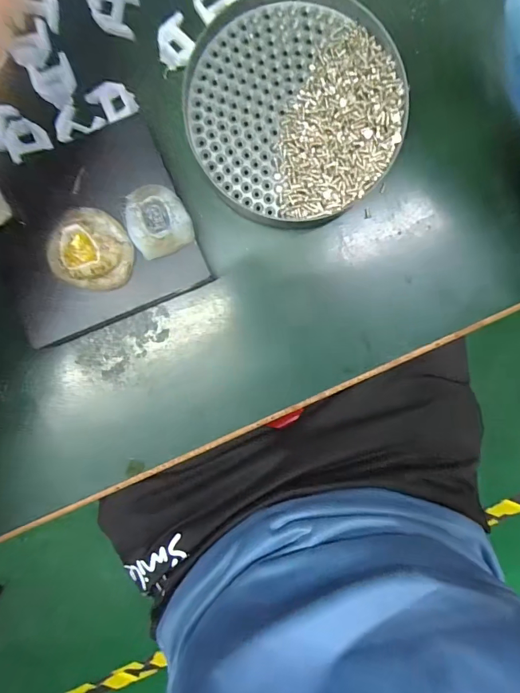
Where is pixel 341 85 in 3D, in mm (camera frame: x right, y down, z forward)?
(42, -136, 206)

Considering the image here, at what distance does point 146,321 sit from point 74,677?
193.5 cm

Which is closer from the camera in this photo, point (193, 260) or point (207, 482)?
point (193, 260)

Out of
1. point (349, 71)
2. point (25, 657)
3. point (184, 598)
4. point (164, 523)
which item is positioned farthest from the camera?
point (25, 657)

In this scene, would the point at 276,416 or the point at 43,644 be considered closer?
the point at 276,416

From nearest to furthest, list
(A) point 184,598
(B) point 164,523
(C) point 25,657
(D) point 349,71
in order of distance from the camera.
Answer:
(D) point 349,71 → (A) point 184,598 → (B) point 164,523 → (C) point 25,657

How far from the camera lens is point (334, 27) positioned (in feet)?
0.686

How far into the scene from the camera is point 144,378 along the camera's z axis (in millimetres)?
238

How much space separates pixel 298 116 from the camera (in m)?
0.210

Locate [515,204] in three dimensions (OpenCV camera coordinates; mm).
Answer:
(150, -84, 232)

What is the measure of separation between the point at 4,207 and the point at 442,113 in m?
0.244

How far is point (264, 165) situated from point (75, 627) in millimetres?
1909

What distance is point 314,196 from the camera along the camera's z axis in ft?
0.700

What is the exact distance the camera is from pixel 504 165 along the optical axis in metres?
0.228

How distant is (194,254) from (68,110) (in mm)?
109

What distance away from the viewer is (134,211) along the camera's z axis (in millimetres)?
201

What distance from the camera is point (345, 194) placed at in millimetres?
212

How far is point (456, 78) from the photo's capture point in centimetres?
22.3

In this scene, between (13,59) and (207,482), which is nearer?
(13,59)

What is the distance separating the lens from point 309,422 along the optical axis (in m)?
0.440

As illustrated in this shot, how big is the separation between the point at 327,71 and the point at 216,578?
15.49 inches

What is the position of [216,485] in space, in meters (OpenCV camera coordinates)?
(-0.048, 0.153, 0.436)

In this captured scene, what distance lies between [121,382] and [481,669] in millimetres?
250
